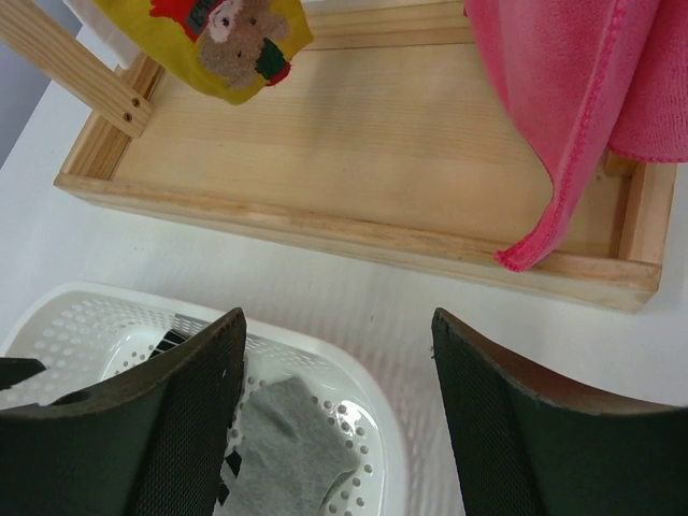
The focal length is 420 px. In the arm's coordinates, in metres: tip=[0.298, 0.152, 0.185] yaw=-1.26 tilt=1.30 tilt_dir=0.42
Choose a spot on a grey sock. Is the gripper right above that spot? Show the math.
Grey sock: pixel (297, 461)
Going straight down, the gripper lands at: (429, 380)
Error right in the picture ≈ -0.093 m
Error up in the picture ≈ -0.052 m
Picture right, in the arm's axes = (cos(yaw), sin(yaw)) = (cos(-1.26), sin(-1.26)) = (0.306, -0.952)
Picture up, in the arm's axes = (-sin(yaw), cos(yaw)) = (0.952, 0.306)
Move = error right * picture right + error up * picture up = -0.093 * (0.306, -0.952) + (-0.052) * (0.952, 0.306) = (-0.078, 0.073) m
New position = tip + move = (0.298, 0.152) + (-0.078, 0.073) = (0.220, 0.225) m
Distance to move = sqrt((-0.078)^2 + 0.073^2) = 0.107 m
Lined up (within 0.02 m)? 0.107 >= 0.02, so no
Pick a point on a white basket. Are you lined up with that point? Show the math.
White basket: pixel (89, 330)
Going straight down, the gripper lands at: (429, 380)
Error right in the picture ≈ -0.300 m
Error up in the picture ≈ 0.056 m
Picture right, in the arm's axes = (cos(yaw), sin(yaw)) = (cos(-1.26), sin(-1.26)) = (0.306, -0.952)
Picture up, in the arm's axes = (-sin(yaw), cos(yaw)) = (0.952, 0.306)
Move = error right * picture right + error up * picture up = -0.300 * (0.306, -0.952) + 0.056 * (0.952, 0.306) = (-0.038, 0.303) m
New position = tip + move = (0.298, 0.152) + (-0.038, 0.303) = (0.260, 0.455) m
Distance to move = sqrt((-0.038)^2 + 0.303^2) = 0.305 m
Lined up (within 0.02 m)? 0.305 >= 0.02, so no
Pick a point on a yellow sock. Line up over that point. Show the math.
Yellow sock: pixel (232, 48)
Going straight down, the gripper lands at: (429, 380)
Error right in the picture ≈ -0.058 m
Error up in the picture ≈ 0.155 m
Picture right, in the arm's axes = (cos(yaw), sin(yaw)) = (cos(-1.26), sin(-1.26)) = (0.306, -0.952)
Picture up, in the arm's axes = (-sin(yaw), cos(yaw)) = (0.952, 0.306)
Move = error right * picture right + error up * picture up = -0.058 * (0.306, -0.952) + 0.155 * (0.952, 0.306) = (0.130, 0.103) m
New position = tip + move = (0.298, 0.152) + (0.130, 0.103) = (0.428, 0.255) m
Distance to move = sqrt(0.130^2 + 0.103^2) = 0.166 m
Lined up to begin with (within 0.02 m)? 0.166 >= 0.02, so no
